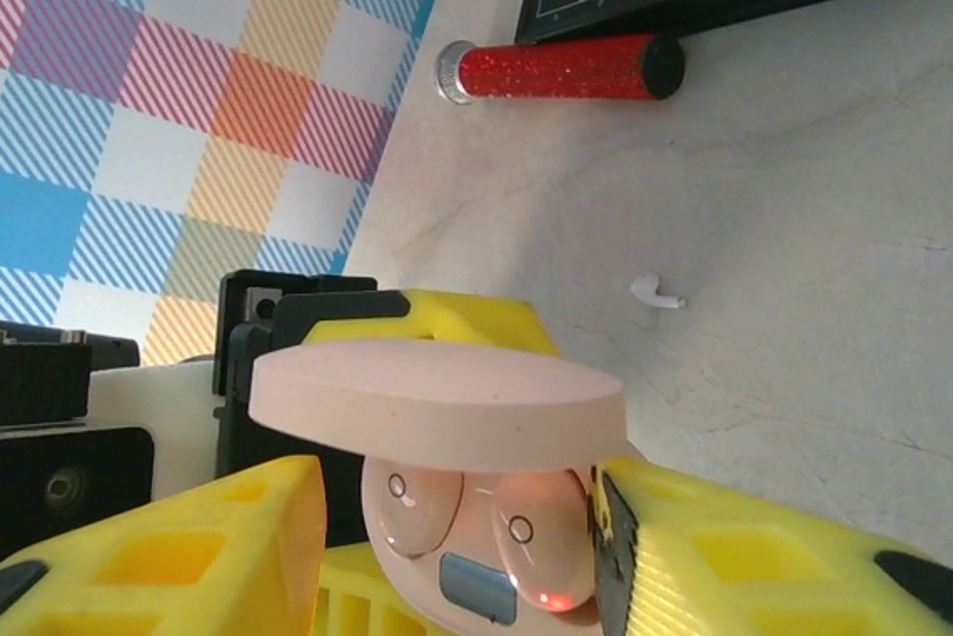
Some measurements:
Picture-wise, is the pink case near <404, 578> up or down from the white bud?
down
Horizontal position check: is the pink case near <404, 578> right or left of the white bud in the image?
left
Which direction, right or left, would a robot push the red tube to get it to the pink case near <404, 578>?
left
Would the fingertips undershoot the pink case near <404, 578> if the gripper advanced 3 centimeters?
No.
Which way does the pink case near <404, 578> need to move relative to the camera to reach the red tube, farther or closer?
farther
